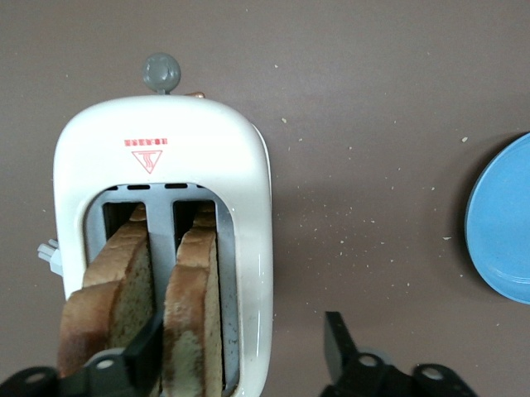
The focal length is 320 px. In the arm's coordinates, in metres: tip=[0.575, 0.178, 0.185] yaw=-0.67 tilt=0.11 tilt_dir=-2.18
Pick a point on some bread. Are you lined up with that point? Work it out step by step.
Bread: at (192, 372)
Going straight down, the gripper lands at: (250, 293)
Offset right in the image ≈ -0.023 m
Offset up in the image ≈ -0.005 m
Image right, in the arm's axes = (cos(yaw), sin(yaw)) = (cos(-0.67), sin(-0.67)) = (0.784, -0.621)
Image up, in the arm's axes = (-sin(yaw), cos(yaw)) = (0.621, 0.784)
Move = offset right × image right + offset up × image up = -0.023 × (0.784, -0.621) + (-0.005) × (0.621, 0.784) = (-0.021, 0.010) m
New position = tip + move = (0.575, 0.178) + (-0.021, 0.010) = (0.554, 0.188) m
Length of the move = √((-0.021)² + 0.010²) = 0.023 m
Lined up (within 0.02 m)? 0.023 ≥ 0.02, so no
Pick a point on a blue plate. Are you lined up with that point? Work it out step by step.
Blue plate: at (498, 217)
Going straight down, the gripper lands at: (250, 293)
Offset right in the image ≈ 0.267 m
Offset up in the image ≈ 0.002 m
Image right, in the arm's axes = (cos(yaw), sin(yaw)) = (cos(-0.67), sin(-0.67)) = (0.784, -0.621)
Image up, in the arm's axes = (-sin(yaw), cos(yaw)) = (0.621, 0.784)
Move = offset right × image right + offset up × image up = 0.267 × (0.784, -0.621) + 0.002 × (0.621, 0.784) = (0.211, -0.164) m
New position = tip + move = (0.575, 0.178) + (0.211, -0.164) = (0.786, 0.014) m
Length of the move = √(0.211² + (-0.164)²) = 0.267 m
Lined up (within 0.02 m)? 0.267 ≥ 0.02, so no
